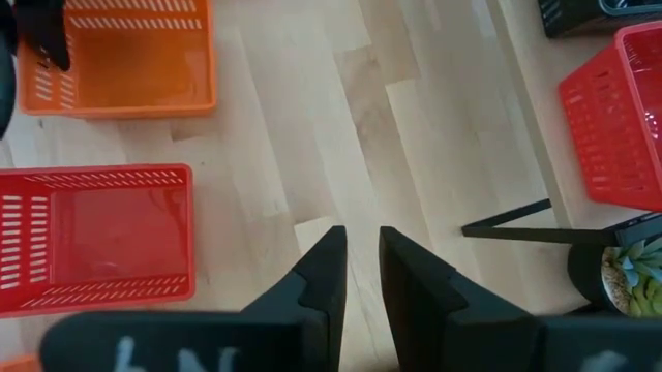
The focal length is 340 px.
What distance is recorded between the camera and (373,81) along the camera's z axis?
383 mm

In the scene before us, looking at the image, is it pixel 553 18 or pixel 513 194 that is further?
pixel 513 194

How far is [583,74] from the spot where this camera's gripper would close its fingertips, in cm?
21.5

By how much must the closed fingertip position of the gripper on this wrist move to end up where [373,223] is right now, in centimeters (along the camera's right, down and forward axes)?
(3.6, 2.1, 25.4)

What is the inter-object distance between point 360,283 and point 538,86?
240 millimetres

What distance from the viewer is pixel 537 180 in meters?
0.402

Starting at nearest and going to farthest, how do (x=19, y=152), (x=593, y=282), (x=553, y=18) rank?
1. (x=553, y=18)
2. (x=19, y=152)
3. (x=593, y=282)

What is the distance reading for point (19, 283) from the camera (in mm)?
271

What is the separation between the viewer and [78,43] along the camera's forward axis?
335 mm

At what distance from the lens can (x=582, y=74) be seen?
221 mm

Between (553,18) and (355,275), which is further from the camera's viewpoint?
(355,275)

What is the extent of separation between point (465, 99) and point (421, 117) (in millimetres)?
63

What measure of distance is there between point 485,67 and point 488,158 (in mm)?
114

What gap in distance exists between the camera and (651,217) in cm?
21.6

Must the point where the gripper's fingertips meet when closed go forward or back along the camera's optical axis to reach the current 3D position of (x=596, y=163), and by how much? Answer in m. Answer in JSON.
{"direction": "forward", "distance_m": 0.118}

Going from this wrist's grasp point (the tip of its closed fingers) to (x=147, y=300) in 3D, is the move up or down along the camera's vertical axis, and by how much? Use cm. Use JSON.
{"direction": "down", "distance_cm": 7.1}

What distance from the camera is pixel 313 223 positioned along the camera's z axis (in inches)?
13.91

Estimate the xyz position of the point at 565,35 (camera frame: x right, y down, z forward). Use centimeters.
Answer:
(17.0, -11.0, 24.0)

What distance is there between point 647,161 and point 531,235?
4.25 inches

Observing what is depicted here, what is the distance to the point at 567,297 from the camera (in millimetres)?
391

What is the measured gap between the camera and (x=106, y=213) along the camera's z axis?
31.8 cm

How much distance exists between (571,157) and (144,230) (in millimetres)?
371

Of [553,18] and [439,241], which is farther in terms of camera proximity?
[439,241]

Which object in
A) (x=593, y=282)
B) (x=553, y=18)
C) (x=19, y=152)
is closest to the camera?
(x=553, y=18)

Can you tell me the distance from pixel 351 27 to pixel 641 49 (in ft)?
0.869

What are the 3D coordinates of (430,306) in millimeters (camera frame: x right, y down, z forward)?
(19, 22, 62)

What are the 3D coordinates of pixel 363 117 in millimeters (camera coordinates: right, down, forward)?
(37, -78, 376)
